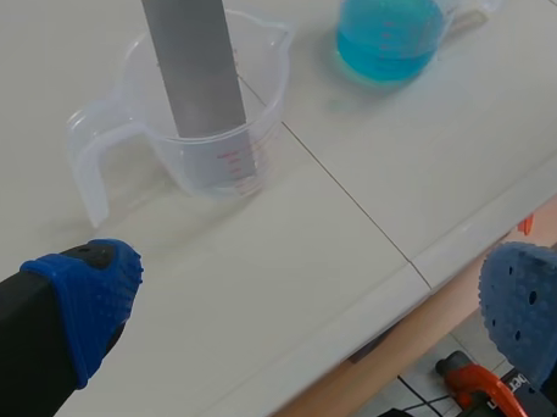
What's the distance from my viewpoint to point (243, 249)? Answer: 0.306 metres.
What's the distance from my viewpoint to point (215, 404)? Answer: 0.261 metres.
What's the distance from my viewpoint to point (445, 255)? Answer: 0.303 metres.
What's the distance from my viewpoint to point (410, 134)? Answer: 0.348 metres.
